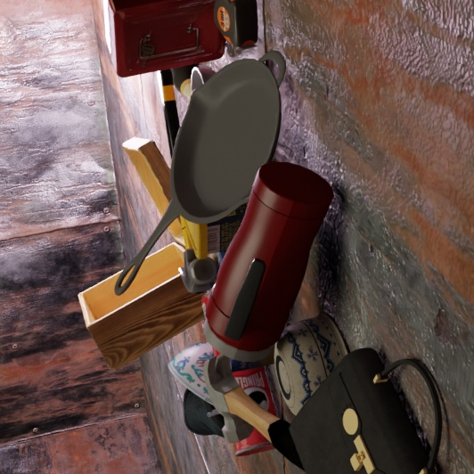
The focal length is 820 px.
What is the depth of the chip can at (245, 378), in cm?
119.7
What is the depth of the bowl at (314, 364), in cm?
86.5
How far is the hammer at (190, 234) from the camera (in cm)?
114.9
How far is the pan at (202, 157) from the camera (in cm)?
93.7
